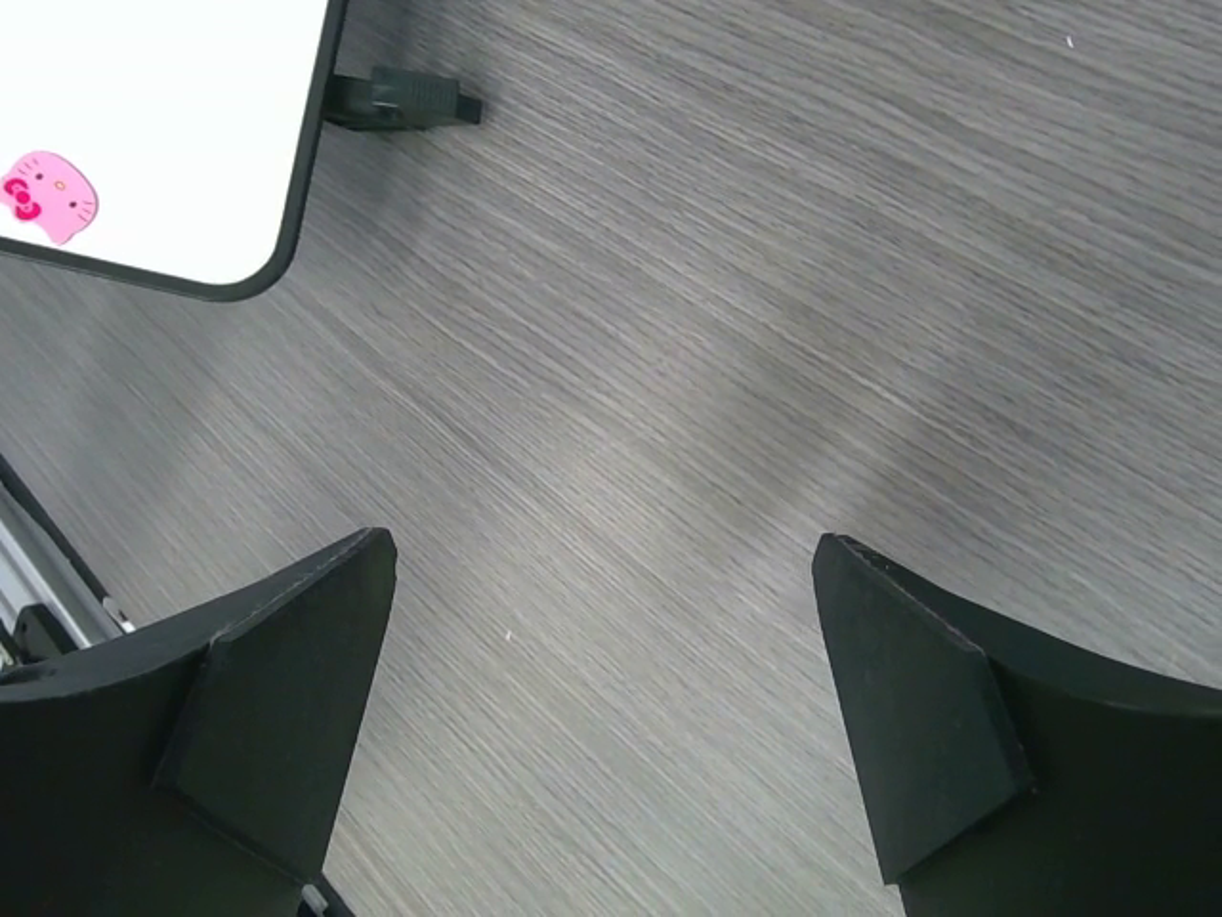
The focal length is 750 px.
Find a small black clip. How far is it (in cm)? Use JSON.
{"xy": [403, 92], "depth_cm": 27.8}
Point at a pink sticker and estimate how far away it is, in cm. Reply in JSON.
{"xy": [52, 197], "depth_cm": 24.6}
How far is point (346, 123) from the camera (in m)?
0.302
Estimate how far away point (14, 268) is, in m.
0.461
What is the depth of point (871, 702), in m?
0.115
